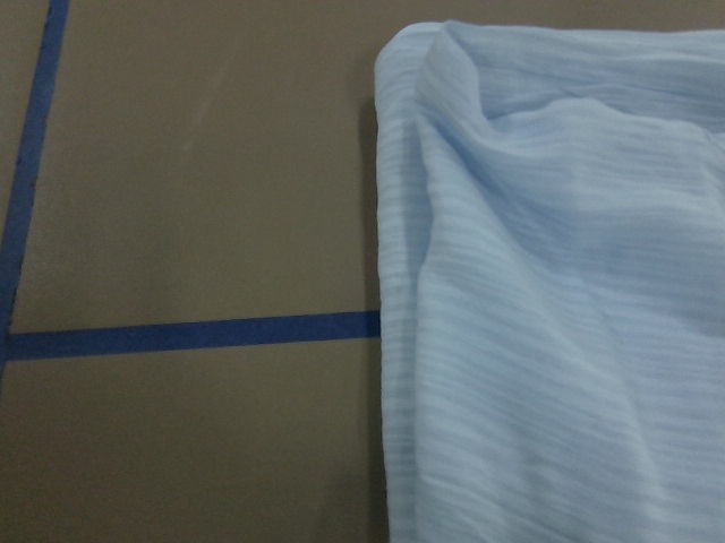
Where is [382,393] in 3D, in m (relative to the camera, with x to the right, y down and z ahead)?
(0.006, 0.038, 0.169)

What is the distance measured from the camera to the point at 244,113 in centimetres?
21.7

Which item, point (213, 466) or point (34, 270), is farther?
point (34, 270)

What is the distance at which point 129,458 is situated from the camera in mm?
171

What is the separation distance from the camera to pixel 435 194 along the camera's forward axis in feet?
0.596

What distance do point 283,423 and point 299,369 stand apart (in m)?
0.018

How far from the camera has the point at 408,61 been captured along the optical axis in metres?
0.209

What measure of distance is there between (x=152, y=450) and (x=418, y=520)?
88mm

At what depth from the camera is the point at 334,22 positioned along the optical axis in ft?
0.760

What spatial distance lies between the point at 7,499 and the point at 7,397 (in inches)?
1.31

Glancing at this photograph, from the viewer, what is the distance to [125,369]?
0.593 feet

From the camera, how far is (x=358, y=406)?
0.172 meters

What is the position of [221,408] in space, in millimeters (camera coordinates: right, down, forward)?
(-47, 45, 175)

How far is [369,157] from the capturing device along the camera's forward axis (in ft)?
0.673

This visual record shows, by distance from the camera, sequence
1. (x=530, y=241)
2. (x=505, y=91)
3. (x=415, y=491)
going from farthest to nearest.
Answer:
(x=505, y=91), (x=530, y=241), (x=415, y=491)

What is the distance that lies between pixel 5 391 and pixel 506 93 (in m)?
0.211

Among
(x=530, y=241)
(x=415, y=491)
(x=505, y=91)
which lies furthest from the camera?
(x=505, y=91)

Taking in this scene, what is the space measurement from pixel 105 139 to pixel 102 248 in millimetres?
50

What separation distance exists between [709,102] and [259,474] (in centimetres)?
21.2

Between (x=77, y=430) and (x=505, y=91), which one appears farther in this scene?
(x=505, y=91)

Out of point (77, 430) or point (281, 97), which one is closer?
point (77, 430)

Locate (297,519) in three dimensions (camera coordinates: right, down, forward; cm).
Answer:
(-2.0, 7.6, 16.2)

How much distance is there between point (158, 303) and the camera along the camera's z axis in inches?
7.41
